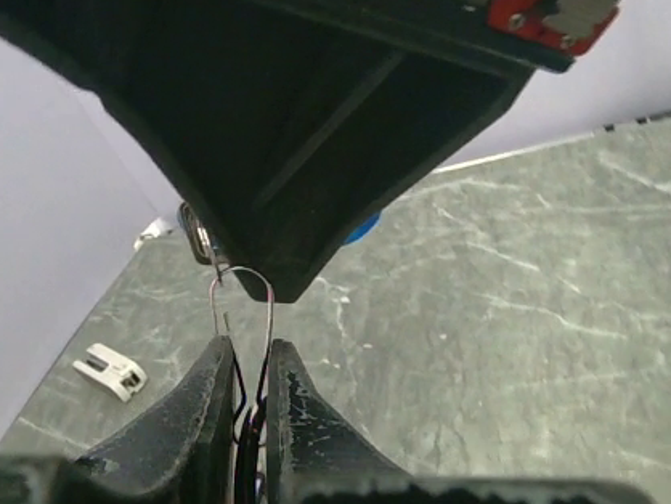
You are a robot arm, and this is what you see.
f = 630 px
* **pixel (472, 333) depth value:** 20.1 inches
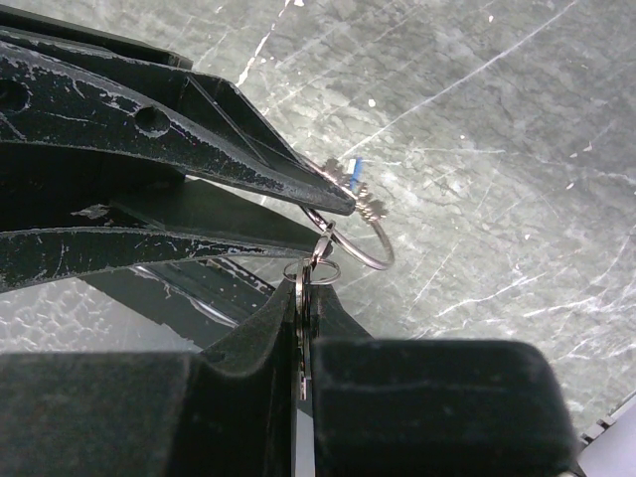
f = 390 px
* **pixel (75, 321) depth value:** 18.1 inches
